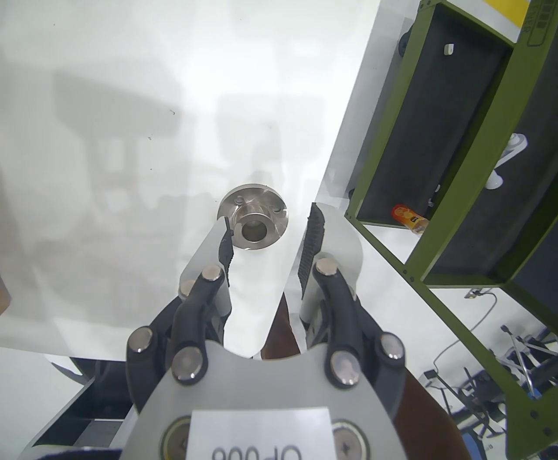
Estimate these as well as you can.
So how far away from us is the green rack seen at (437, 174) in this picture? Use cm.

70.9 centimeters

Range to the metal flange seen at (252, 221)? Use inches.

6.0 inches

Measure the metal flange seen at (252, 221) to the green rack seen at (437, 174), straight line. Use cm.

84.4 centimeters

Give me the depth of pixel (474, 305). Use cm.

134.9 centimeters

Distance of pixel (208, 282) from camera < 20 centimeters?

yes

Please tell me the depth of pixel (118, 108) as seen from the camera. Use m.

0.121 meters

